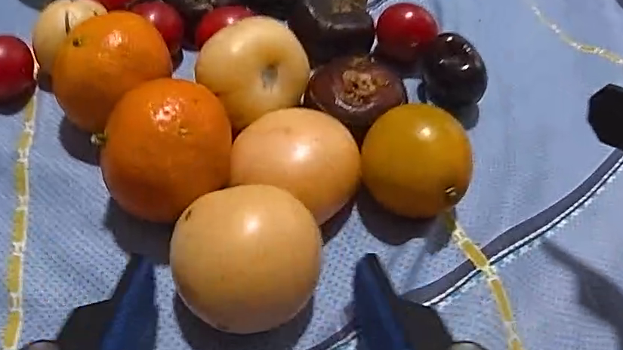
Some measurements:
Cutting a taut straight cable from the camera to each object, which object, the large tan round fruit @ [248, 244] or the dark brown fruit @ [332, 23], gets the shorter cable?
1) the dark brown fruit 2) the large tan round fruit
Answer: 2) the large tan round fruit
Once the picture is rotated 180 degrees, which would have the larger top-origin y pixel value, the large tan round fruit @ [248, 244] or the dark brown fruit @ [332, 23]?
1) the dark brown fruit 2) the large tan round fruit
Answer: 1) the dark brown fruit
